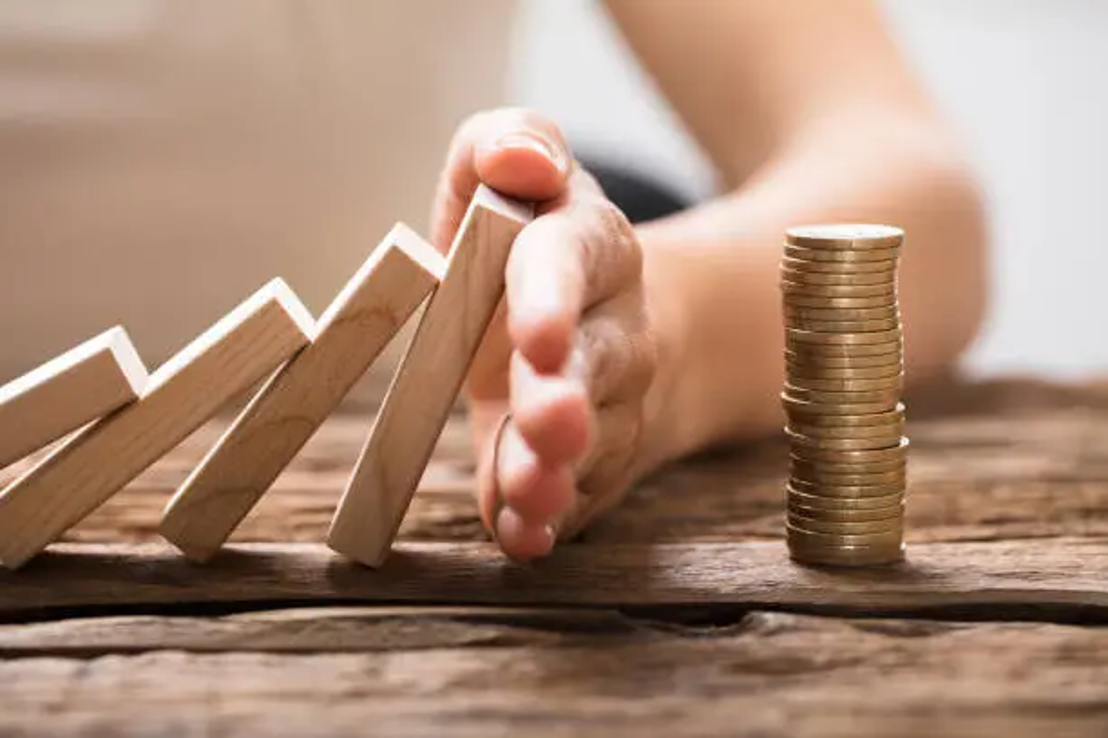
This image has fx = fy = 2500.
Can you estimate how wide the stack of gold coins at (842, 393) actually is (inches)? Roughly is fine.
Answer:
Probably around 1 in.
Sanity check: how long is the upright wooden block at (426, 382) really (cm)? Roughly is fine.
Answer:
It measures roughly 7 cm.
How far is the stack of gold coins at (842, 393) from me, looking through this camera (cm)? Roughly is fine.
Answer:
It's 50 cm away.
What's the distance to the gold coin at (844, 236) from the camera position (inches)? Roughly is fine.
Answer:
Maybe 19 in.
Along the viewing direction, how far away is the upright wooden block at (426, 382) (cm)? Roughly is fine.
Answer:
Its depth is about 48 cm.
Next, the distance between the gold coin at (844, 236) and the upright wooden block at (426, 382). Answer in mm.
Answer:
I get 87 mm.
